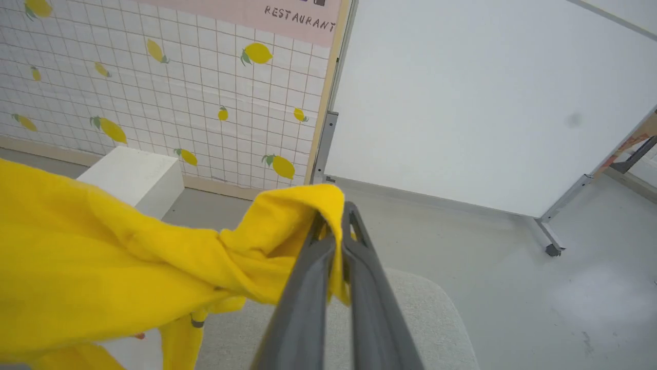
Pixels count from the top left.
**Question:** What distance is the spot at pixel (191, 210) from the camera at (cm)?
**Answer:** 94.5 centimetres

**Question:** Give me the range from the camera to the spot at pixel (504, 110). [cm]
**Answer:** 92.6 centimetres

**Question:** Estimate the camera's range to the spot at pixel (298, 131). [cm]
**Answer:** 81.7 centimetres

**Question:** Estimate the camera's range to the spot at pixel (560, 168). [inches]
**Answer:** 42.2 inches

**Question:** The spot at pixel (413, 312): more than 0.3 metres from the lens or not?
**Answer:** Yes

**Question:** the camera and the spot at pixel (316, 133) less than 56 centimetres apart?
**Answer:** No

